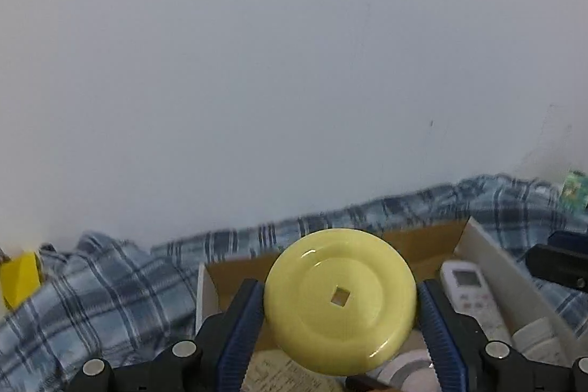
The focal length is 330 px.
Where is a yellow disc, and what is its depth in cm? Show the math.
Pixel: (339, 296)
Edges: (264, 301), (415, 301)
Apparent size = 415 − 264 = 151 px
Physical size ≈ 5.3 cm
Distance = focal length × physical size ÷ apparent size = 330 × 5.3 ÷ 151 = 11.6 cm
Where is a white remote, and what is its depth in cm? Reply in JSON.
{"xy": [464, 284], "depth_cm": 25.4}
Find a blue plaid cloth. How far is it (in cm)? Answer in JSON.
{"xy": [113, 301], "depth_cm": 20.6}
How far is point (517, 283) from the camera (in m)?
0.23
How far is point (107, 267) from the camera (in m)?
0.22
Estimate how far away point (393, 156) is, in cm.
36.3
